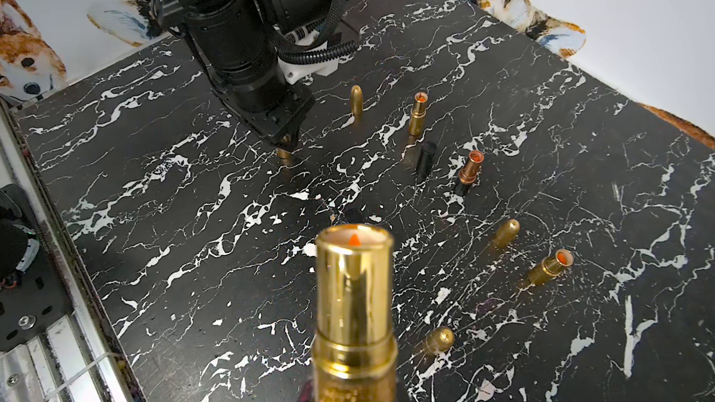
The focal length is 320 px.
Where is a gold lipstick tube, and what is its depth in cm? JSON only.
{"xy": [349, 381], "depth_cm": 6.6}
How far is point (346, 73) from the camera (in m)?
0.51
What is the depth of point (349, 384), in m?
0.07
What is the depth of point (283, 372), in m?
0.32
